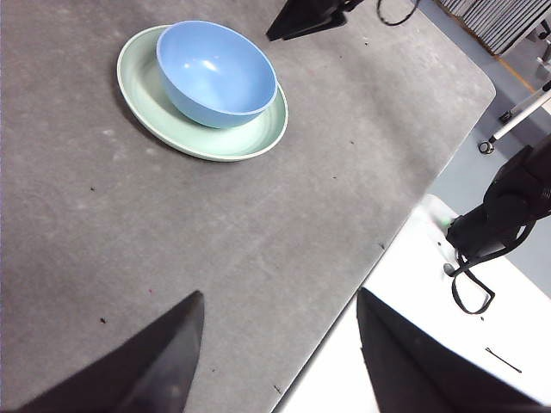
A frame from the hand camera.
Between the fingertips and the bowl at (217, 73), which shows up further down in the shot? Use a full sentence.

The fingertips are further down in the shot.

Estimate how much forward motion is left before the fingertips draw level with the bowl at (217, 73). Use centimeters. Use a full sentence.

Depth-wise, along the approach, the bowl at (217, 73) lies in front of the fingers by 41.7 cm.

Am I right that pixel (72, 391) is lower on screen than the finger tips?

Yes.

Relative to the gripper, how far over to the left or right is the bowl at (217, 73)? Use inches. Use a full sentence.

The lateral move that lines the hand up with the bowl at (217, 73) is 3.3 in to the left.

